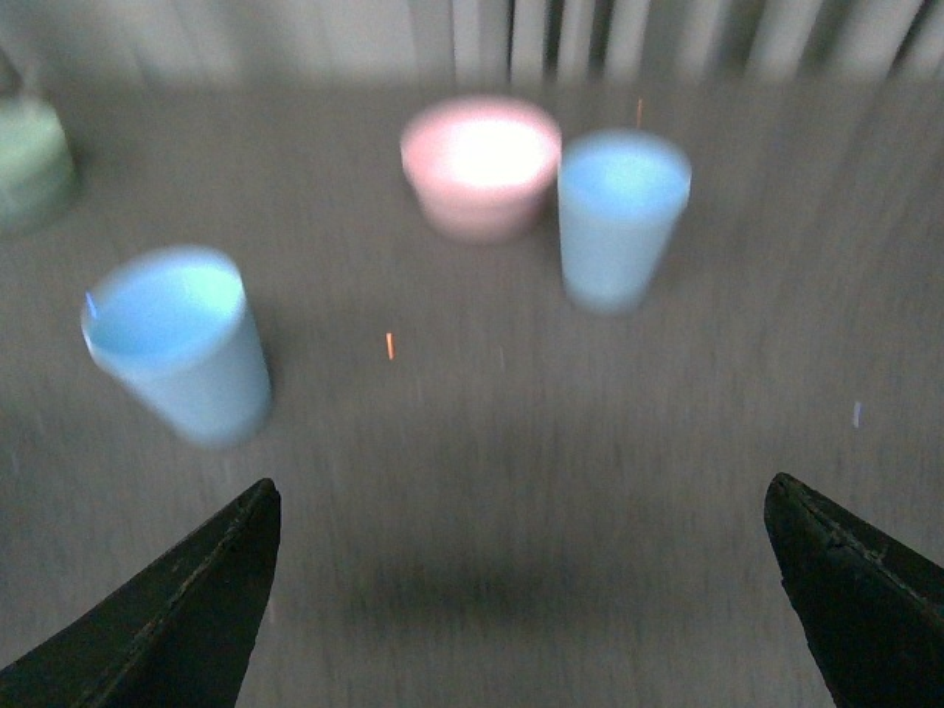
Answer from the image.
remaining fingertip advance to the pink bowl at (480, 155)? 429 mm ahead.
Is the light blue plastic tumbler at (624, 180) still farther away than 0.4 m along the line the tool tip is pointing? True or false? false
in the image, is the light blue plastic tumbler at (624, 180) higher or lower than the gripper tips In the image, the light blue plastic tumbler at (624, 180) appears higher than the gripper tips.
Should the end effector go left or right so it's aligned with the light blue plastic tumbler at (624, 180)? Right, no doubt.
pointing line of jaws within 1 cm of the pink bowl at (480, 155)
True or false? false
